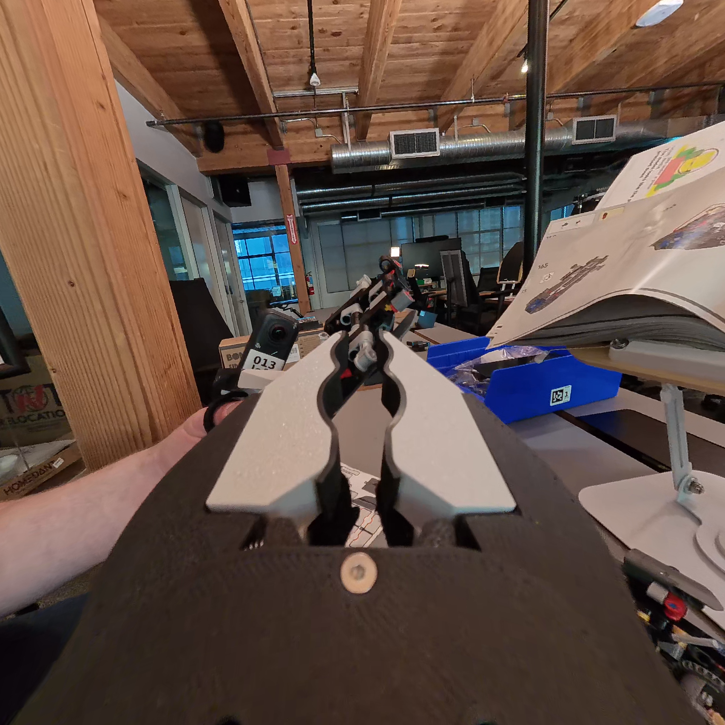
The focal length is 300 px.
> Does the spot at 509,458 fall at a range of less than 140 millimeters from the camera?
Yep
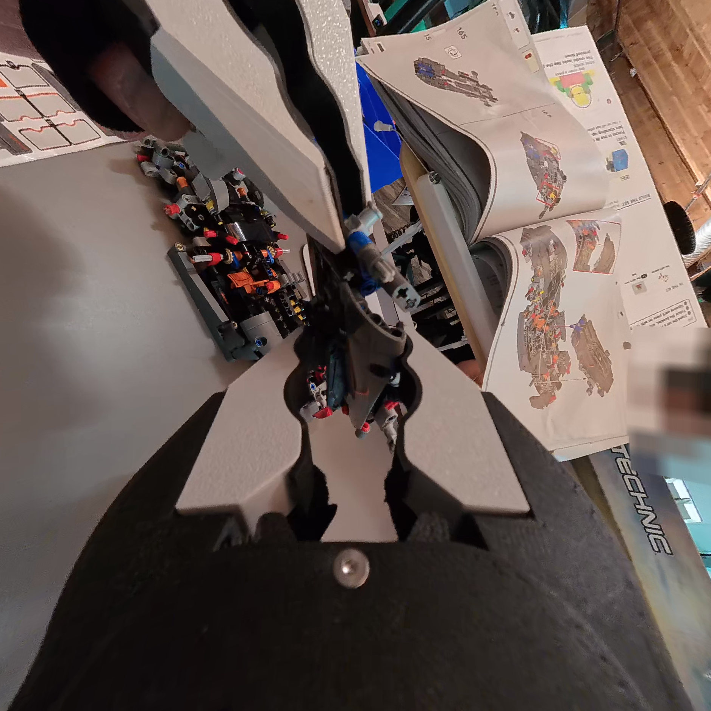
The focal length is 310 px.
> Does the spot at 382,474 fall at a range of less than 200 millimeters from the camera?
Nope
